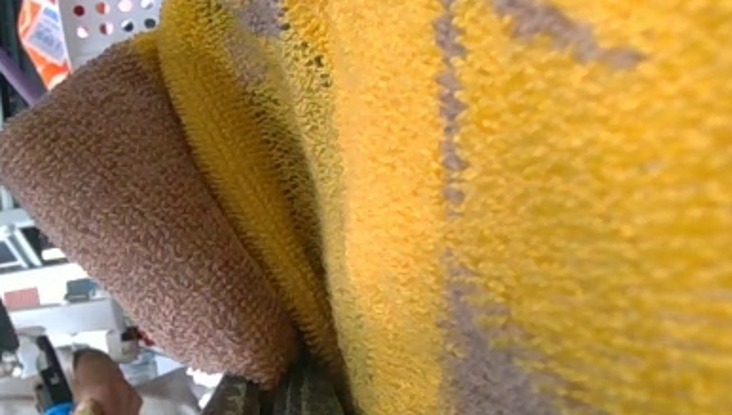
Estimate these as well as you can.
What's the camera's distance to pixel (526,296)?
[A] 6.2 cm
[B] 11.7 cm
A
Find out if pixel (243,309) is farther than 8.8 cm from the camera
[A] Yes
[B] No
A
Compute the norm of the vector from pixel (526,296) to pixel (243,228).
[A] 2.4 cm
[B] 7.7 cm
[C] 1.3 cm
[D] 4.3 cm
B
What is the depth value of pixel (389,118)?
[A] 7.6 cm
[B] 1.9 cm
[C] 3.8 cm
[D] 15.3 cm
A
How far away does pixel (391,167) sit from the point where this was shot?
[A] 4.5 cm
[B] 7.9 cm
B
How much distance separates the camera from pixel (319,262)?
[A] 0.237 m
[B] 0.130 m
B
